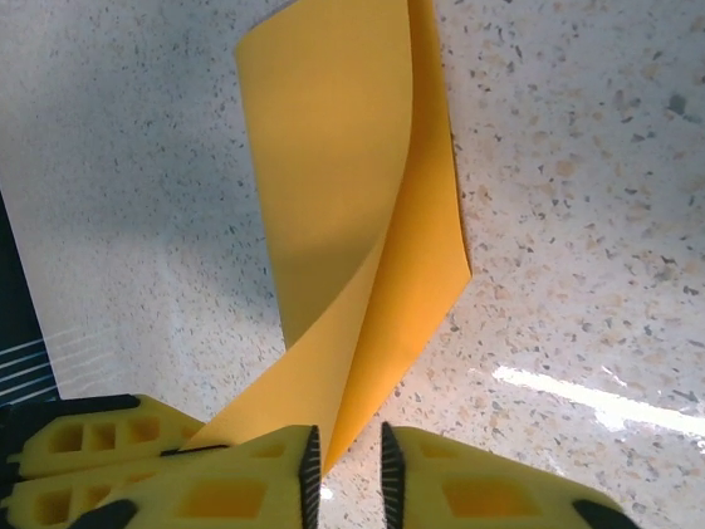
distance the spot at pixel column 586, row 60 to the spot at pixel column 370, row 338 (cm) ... 11.0
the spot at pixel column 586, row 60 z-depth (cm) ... 11.6
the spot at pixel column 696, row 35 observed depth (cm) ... 10.1
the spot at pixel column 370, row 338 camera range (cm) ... 18.1
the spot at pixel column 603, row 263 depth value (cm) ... 12.5
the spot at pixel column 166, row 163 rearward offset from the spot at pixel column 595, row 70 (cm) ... 15.9
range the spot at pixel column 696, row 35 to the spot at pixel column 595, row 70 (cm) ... 2.0
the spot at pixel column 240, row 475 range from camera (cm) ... 7.0
